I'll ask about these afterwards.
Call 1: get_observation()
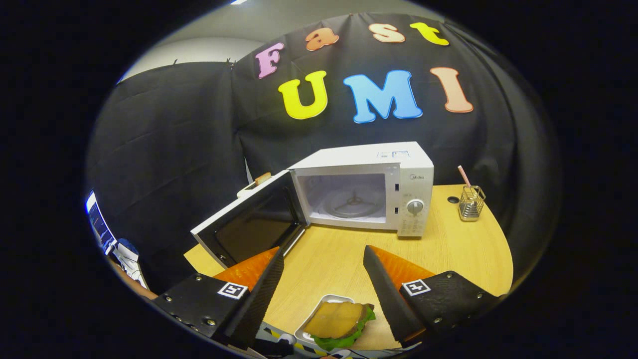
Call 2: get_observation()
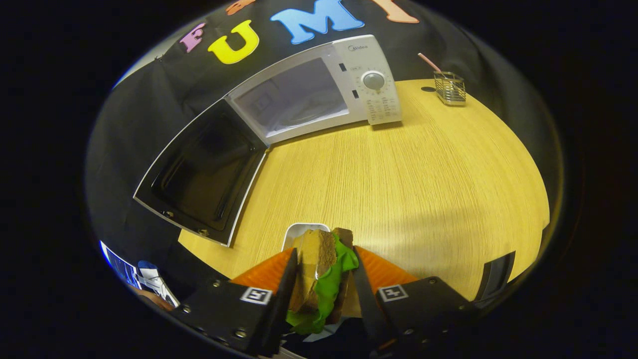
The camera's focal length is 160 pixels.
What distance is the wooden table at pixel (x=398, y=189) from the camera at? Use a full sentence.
The estimated depth of the wooden table at pixel (x=398, y=189) from the camera is 236 mm.
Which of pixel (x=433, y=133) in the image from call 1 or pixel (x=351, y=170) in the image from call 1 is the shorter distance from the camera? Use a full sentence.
Of pixel (x=433, y=133) in the image from call 1 and pixel (x=351, y=170) in the image from call 1, nearest the camera position is pixel (x=351, y=170) in the image from call 1.
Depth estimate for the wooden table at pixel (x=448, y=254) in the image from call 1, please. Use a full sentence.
The distance from the camera to the wooden table at pixel (x=448, y=254) in the image from call 1 comes out to 287 mm.
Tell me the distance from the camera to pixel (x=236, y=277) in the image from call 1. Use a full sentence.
The picture puts pixel (x=236, y=277) in the image from call 1 at a depth of 80 mm.
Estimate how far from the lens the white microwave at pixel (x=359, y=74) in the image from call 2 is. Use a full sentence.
The camera depth at the white microwave at pixel (x=359, y=74) in the image from call 2 is 217 mm.
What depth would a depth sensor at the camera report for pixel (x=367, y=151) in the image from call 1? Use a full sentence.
Along the camera's viewing axis, pixel (x=367, y=151) in the image from call 1 is 509 mm out.
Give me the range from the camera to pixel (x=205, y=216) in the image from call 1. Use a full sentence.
Pixel (x=205, y=216) in the image from call 1 sits 844 mm from the camera.
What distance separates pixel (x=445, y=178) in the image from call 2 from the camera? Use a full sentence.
Measured from the camera, pixel (x=445, y=178) in the image from call 2 is 207 mm away.
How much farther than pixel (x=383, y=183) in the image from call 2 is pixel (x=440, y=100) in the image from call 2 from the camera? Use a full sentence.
Behind pixel (x=383, y=183) in the image from call 2, at a greater camera distance, sits pixel (x=440, y=100) in the image from call 2, by 58 mm.
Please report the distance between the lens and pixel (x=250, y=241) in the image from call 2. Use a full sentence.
Pixel (x=250, y=241) in the image from call 2 is at a depth of 296 mm.
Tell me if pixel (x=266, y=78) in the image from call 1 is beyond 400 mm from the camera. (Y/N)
Y.
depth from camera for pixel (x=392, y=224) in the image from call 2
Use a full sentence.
Pixel (x=392, y=224) in the image from call 2 lies at roughly 208 mm from the camera.
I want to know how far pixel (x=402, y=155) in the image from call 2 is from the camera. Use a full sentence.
The camera depth at pixel (x=402, y=155) in the image from call 2 is 269 mm.
